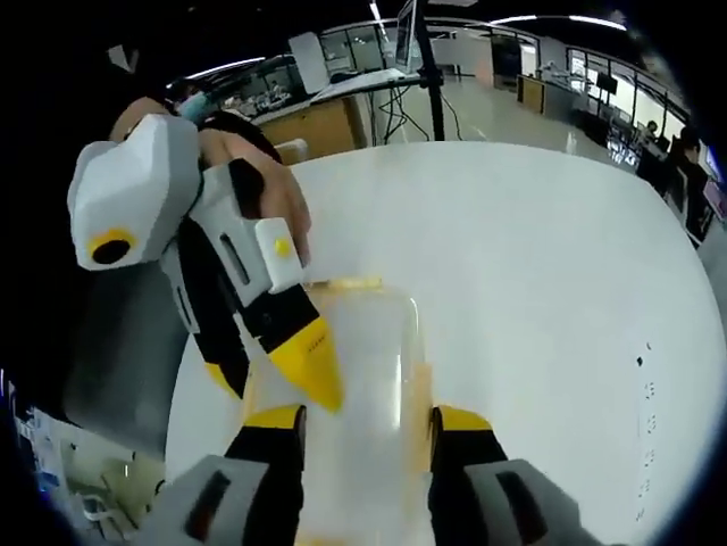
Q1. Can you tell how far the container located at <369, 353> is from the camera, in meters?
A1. 0.212 meters

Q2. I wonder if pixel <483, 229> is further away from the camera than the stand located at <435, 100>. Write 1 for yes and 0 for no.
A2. 0

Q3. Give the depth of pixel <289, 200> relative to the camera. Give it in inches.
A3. 4.8 inches

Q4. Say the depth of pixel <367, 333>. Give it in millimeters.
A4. 222 millimeters

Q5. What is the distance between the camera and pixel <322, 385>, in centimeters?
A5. 11.0 centimeters

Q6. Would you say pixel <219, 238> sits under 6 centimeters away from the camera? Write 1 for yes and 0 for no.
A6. 0

